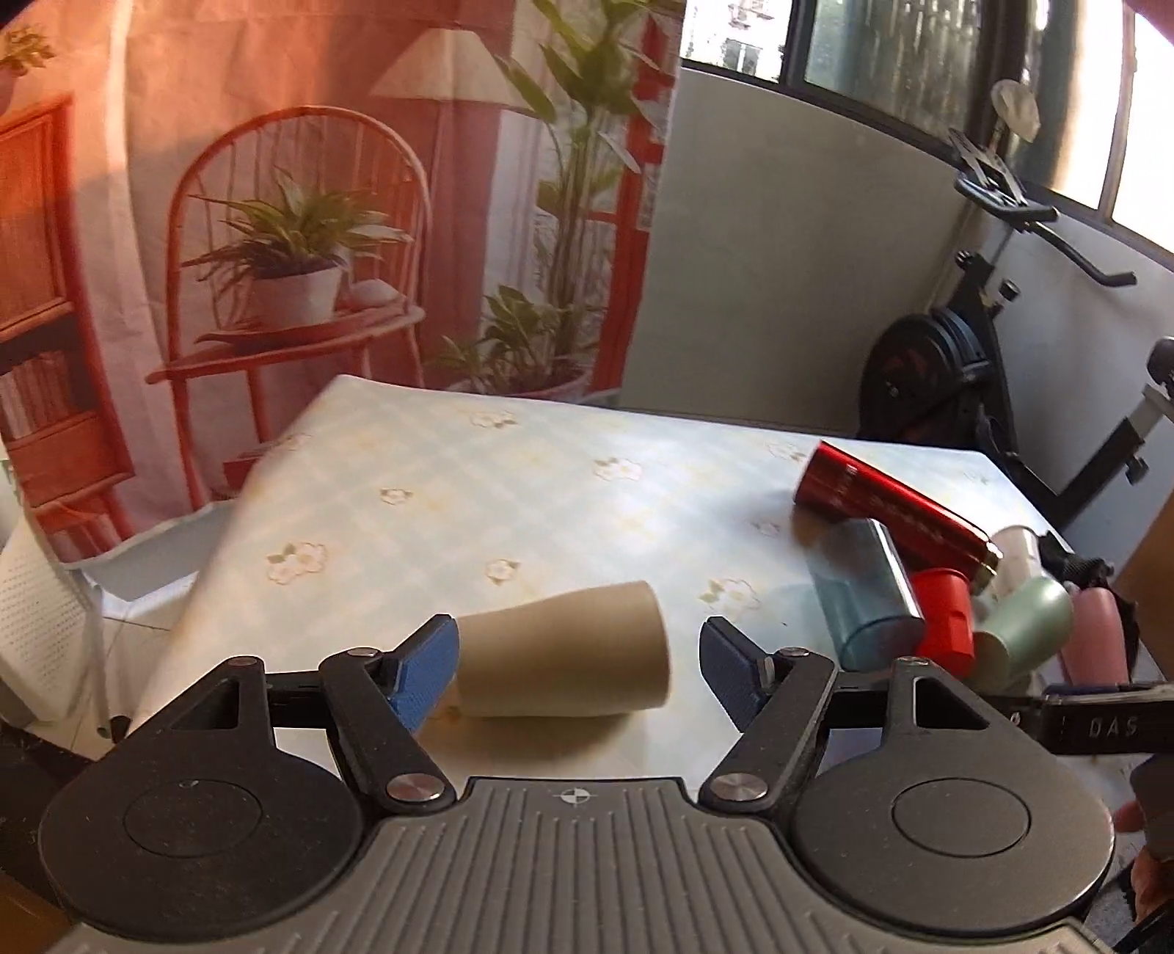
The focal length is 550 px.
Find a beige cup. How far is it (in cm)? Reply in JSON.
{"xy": [564, 661], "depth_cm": 25.4}
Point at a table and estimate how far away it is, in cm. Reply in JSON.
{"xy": [514, 470], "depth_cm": 46.7}
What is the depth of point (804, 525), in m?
0.457
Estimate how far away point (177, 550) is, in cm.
77.7
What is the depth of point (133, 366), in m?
0.568
